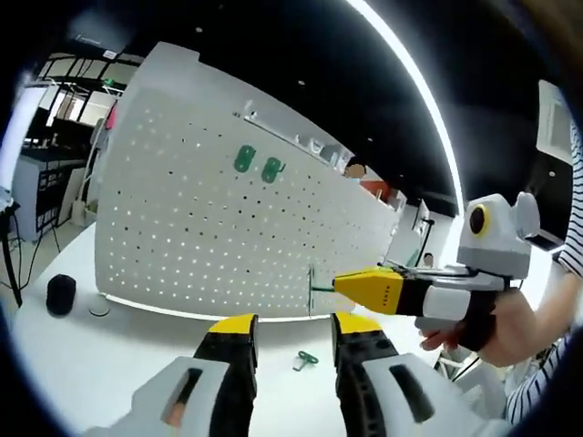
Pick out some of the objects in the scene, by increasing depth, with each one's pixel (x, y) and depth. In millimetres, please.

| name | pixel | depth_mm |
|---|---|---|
| white pegboard | [203, 210] | 280 |
| green key | [306, 358] | 311 |

